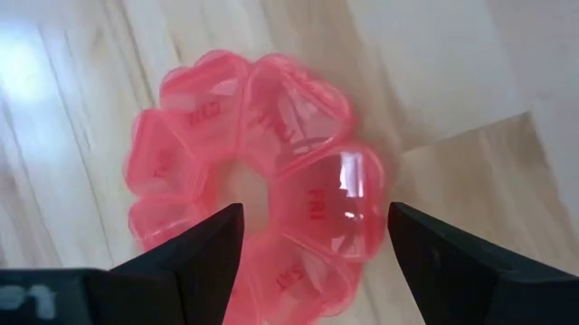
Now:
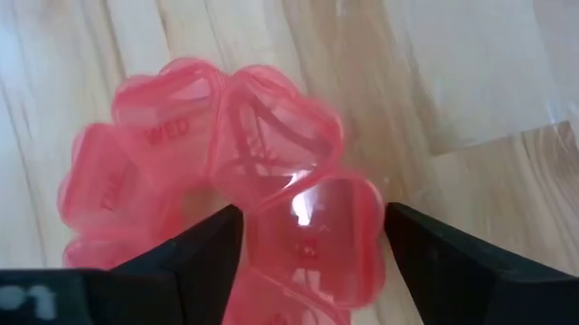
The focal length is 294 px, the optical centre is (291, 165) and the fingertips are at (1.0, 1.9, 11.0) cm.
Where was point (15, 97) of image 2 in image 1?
[73, 111]
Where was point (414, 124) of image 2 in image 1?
[390, 125]
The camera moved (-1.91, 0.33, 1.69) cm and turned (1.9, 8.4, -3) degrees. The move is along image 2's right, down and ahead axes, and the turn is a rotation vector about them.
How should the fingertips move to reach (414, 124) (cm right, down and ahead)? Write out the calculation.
Match in image 1: (390, 125)
Lens distortion: small
With the camera's turn undone = (390, 125) rotated by (-1.9, -8.4, 3) degrees = (345, 140)
Parallax in x = 345 - 414 = -69 px
Pixels from centre = 345 - 291 = 54 px
Depth = (focal length * move right - pixels from centre * move ahead) / parallax = (294 * (-1.91) - 54 * 1.69) / (-69) = (-561.54 - 91.26) / (-69) = -652.8 / (-69) = 9.5 cm
Right of the camera = (x - centre x) * depth / focal length = (414 - 291) * 9.5 / 294 = 4.0 cm
Down from the camera = (y - centre y) * depth / focal length = (124 - 165) * 9.5 / 294 = -1.3 cm
From the fingertips = (right, down, depth) - fingertips = (4.0, -1.3, 9.5) - (1.0, 1.9, 11.0) = (3.0, -3.2, -1.5) cm
Between the fingers? no
